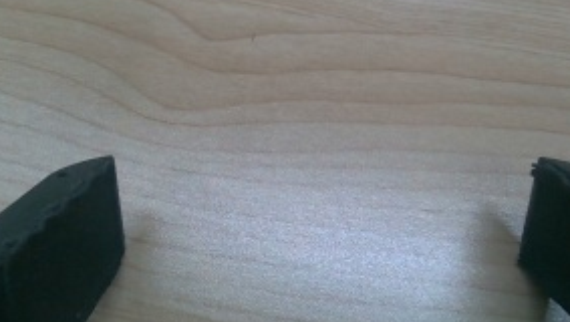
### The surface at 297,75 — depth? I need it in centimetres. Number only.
12.1

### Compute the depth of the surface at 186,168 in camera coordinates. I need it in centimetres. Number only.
10.9

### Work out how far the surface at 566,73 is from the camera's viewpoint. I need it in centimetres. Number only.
12.1

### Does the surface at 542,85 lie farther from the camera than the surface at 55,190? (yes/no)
yes

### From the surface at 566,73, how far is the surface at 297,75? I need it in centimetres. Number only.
7.6

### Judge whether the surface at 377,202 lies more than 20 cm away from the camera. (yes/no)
no

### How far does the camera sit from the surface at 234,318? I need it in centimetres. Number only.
9.3

